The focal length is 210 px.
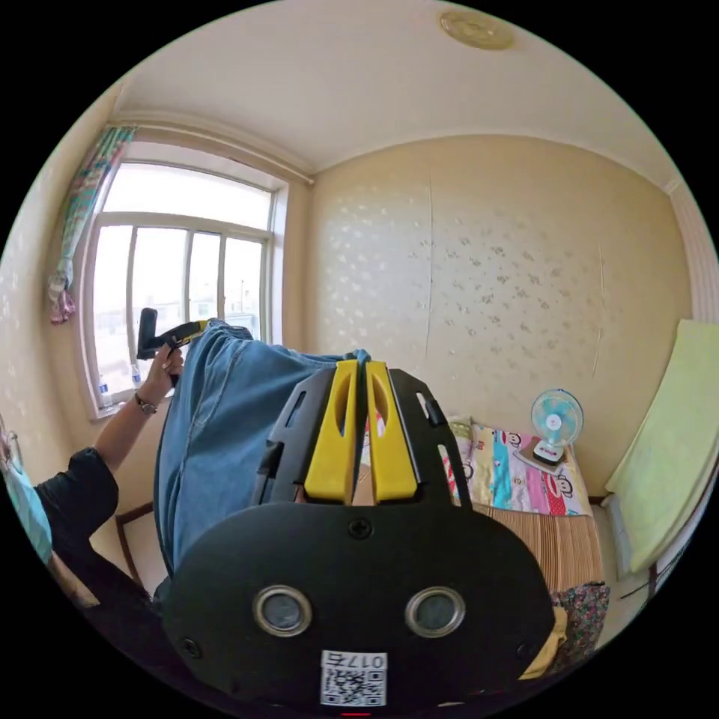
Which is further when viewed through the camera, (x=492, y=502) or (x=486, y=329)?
(x=486, y=329)

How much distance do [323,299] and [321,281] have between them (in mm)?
203

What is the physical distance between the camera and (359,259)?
198.7cm

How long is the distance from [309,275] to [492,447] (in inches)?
100.66

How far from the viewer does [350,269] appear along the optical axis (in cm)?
205.7

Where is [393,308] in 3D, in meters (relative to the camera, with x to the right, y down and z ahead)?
(0.309, -0.565, 1.942)

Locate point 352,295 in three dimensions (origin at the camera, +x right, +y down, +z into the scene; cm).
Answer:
(-9.2, -75.1, 211.5)

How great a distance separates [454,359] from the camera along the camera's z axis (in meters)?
1.763

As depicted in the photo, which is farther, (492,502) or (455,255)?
(455,255)

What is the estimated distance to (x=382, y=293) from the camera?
196.4 centimetres

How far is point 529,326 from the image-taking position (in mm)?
1396

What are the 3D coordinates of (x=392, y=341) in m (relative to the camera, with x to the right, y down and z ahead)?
(0.307, -0.248, 2.012)

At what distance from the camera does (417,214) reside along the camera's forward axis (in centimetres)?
161.4

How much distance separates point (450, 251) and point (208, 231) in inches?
89.67

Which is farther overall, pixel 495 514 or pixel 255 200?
pixel 255 200

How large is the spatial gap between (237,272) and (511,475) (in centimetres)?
300.7

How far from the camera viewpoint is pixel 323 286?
2253mm

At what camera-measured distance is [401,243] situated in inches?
69.36

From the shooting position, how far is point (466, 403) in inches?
69.58

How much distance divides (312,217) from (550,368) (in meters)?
2.945

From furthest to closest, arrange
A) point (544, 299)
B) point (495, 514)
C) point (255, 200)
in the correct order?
point (255, 200) → point (544, 299) → point (495, 514)

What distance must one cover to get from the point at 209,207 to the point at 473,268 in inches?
100.90

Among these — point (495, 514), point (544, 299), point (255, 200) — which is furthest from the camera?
point (255, 200)
